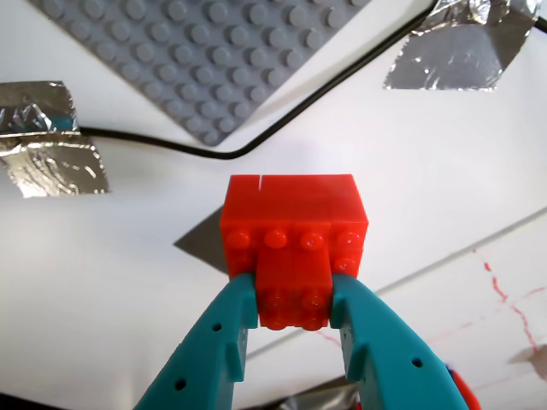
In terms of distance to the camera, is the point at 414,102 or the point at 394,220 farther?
the point at 394,220

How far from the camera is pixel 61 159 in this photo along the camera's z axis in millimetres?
129

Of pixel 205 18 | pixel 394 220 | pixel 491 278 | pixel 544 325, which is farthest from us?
pixel 544 325

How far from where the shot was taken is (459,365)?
281mm

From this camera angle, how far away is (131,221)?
0.511 ft

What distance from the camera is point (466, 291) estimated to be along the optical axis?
205mm

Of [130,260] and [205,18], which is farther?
[130,260]

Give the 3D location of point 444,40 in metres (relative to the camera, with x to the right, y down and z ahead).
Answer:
(0.059, -0.060, 0.106)

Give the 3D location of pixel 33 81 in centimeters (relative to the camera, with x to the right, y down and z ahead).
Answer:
(-7.7, -4.8, 10.9)

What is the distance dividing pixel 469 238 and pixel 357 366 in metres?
0.127

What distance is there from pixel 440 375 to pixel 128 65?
121 mm

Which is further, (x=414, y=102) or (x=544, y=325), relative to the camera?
(x=544, y=325)

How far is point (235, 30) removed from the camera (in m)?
0.096

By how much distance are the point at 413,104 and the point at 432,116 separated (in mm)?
10

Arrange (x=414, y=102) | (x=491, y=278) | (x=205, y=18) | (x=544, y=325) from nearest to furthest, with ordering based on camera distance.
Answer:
1. (x=205, y=18)
2. (x=414, y=102)
3. (x=491, y=278)
4. (x=544, y=325)

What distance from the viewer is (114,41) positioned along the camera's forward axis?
99 mm

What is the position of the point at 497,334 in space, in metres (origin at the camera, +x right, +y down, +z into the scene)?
(0.179, 0.084, 0.248)

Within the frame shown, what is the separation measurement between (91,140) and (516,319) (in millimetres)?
291

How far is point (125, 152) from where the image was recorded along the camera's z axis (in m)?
0.128

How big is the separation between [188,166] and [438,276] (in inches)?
6.22

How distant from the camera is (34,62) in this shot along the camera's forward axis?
105mm

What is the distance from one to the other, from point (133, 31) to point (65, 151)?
5.7 cm

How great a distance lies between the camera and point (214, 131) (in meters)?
0.120
